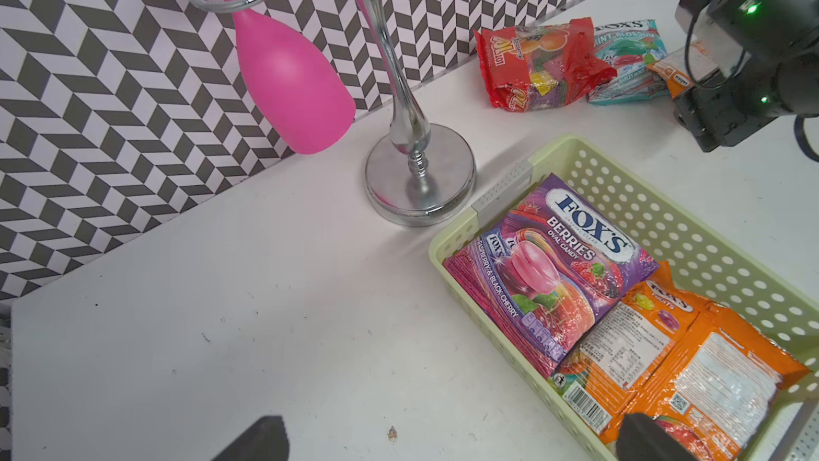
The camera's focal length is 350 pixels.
The basket located at column 691, row 236 lies roughly 33.9cm from the fingertips.
